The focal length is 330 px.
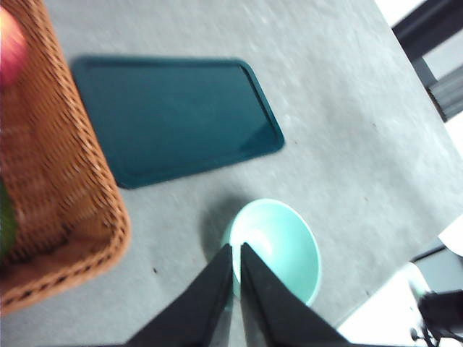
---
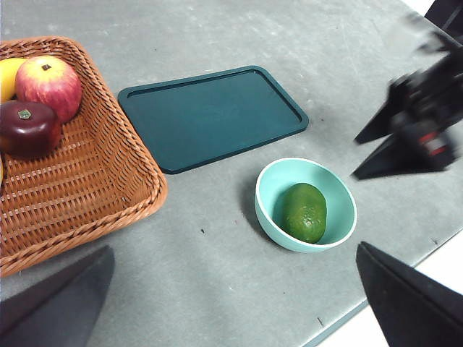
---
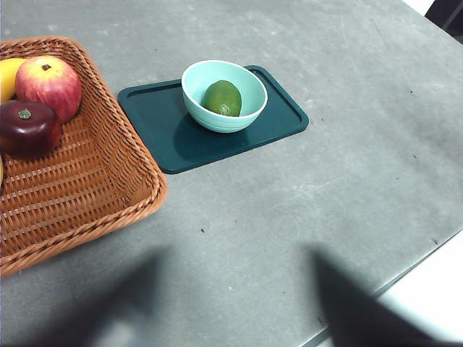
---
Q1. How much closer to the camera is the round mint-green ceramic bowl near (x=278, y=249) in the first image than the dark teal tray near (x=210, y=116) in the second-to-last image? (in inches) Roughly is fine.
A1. 4 inches

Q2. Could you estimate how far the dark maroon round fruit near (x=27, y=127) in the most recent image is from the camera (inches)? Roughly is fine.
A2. 13 inches

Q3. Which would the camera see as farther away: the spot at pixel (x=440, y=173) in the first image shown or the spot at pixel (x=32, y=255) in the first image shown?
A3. the spot at pixel (x=440, y=173) in the first image shown

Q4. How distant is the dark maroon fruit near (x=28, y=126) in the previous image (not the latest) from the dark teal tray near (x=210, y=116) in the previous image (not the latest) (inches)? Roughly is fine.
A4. 9 inches

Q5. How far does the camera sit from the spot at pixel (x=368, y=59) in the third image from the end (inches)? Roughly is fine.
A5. 31 inches

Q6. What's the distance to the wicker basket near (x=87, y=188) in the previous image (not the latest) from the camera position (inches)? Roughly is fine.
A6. 14 inches

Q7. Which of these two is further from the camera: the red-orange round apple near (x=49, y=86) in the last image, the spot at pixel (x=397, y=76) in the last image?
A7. the spot at pixel (x=397, y=76) in the last image

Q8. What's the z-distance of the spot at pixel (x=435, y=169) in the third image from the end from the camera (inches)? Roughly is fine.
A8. 30 inches

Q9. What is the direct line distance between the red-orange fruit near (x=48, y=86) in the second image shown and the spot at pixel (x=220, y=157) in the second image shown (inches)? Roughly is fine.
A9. 9 inches

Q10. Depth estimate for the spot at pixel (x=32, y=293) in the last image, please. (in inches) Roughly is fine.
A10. 12 inches

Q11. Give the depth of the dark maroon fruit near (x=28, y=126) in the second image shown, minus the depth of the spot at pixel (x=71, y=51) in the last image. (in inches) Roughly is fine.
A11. -4 inches

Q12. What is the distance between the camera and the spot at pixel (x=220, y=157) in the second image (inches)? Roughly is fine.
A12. 18 inches

